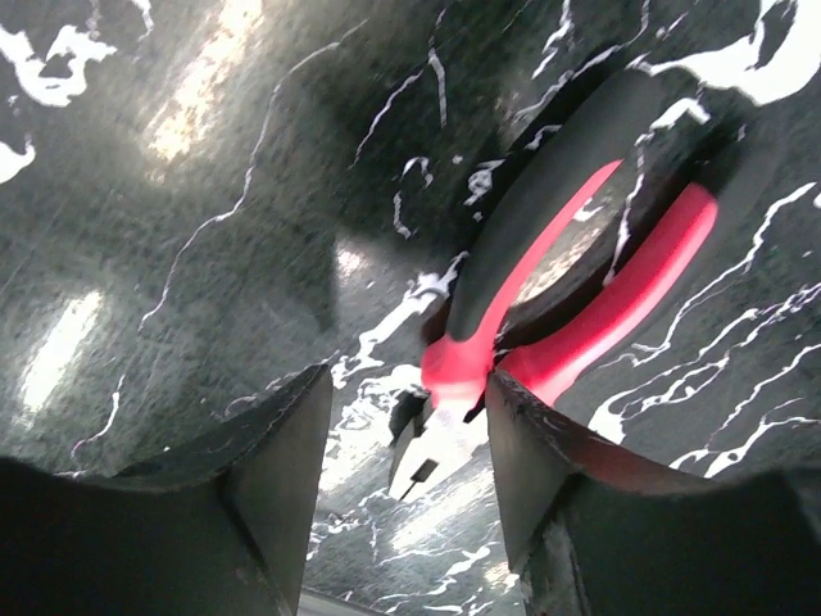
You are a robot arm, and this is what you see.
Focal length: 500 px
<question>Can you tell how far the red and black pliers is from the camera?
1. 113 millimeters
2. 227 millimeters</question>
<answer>1</answer>
